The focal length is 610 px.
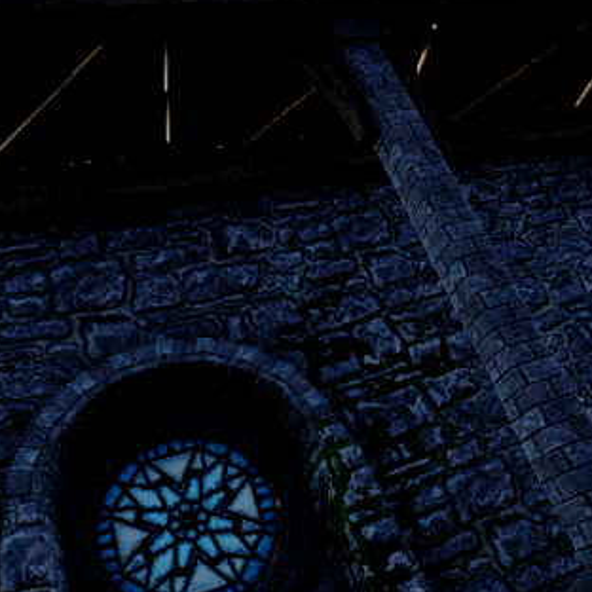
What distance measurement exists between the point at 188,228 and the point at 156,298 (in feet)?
3.63

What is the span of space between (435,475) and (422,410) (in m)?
0.76

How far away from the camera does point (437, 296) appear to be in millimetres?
7783

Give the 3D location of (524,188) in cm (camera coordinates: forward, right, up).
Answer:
(912, 345, 159)

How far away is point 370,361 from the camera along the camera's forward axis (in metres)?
7.12

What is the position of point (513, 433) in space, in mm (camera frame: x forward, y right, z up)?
(6889, 2545, -1616)

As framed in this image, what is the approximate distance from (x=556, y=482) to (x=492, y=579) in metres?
2.71

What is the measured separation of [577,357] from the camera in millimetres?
7610

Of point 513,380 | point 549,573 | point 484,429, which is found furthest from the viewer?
point 484,429

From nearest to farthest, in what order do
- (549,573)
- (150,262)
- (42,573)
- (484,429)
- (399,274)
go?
(42,573)
(549,573)
(484,429)
(150,262)
(399,274)

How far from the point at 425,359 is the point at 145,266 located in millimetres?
3547

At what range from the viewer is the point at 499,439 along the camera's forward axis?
683 cm

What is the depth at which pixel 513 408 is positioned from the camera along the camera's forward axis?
417 centimetres

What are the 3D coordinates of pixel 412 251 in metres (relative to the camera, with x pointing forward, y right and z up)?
(8.13, 1.58, 0.58)

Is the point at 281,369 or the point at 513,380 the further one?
the point at 281,369

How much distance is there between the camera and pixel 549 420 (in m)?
3.91

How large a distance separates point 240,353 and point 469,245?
3.12m

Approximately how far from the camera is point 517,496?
6481 mm

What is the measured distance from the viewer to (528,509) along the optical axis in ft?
21.1

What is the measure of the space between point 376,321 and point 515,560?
10.1 ft

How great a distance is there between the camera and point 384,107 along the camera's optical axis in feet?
17.4

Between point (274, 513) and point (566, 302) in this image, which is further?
point (566, 302)

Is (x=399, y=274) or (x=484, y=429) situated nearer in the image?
(x=484, y=429)
